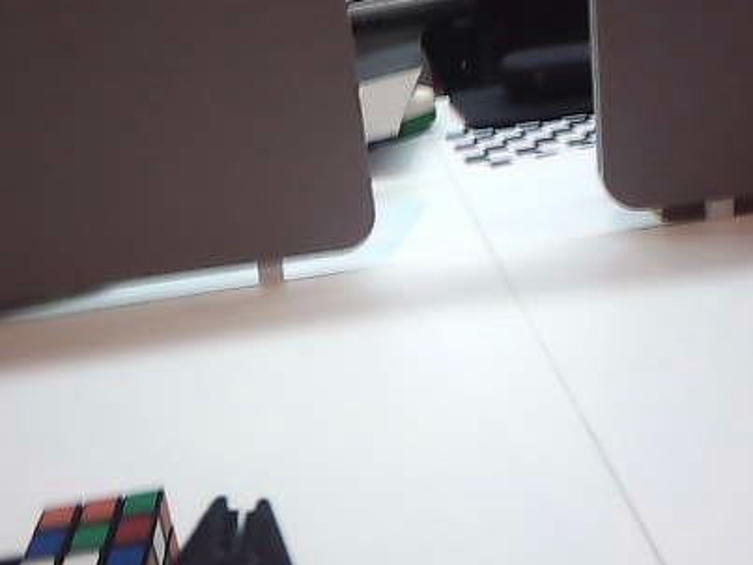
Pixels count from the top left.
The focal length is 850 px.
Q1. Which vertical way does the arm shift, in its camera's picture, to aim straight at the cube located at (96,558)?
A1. down

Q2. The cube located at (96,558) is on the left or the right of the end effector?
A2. left

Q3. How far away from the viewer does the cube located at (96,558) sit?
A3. 35.8 centimetres

